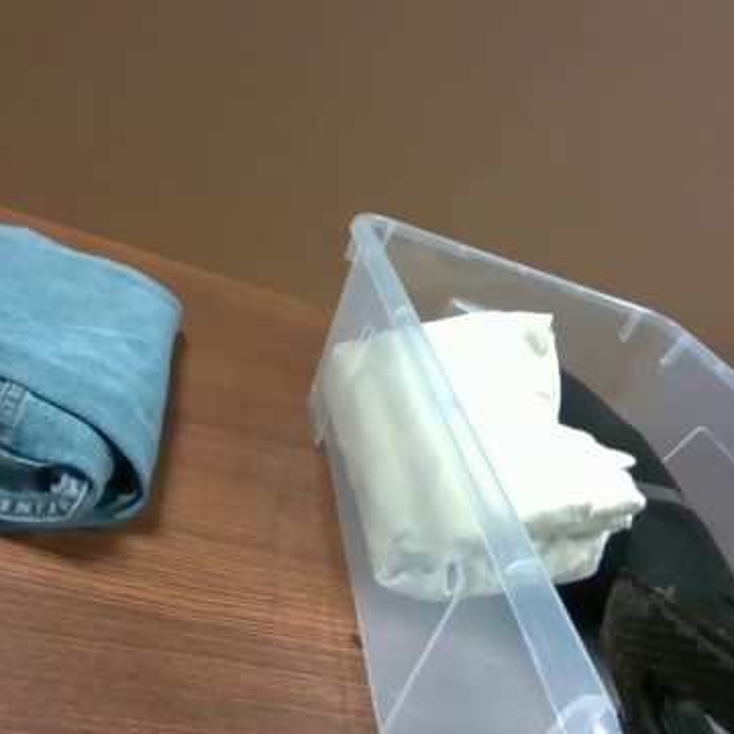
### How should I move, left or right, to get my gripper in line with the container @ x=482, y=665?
right

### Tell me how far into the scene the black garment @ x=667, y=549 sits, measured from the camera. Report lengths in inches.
13.1

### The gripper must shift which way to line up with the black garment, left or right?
right

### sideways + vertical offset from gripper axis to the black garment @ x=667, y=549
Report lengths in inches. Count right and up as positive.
(7.5, -6.2)

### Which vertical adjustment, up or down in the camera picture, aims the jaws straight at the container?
down

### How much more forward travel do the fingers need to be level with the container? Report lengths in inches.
3.1

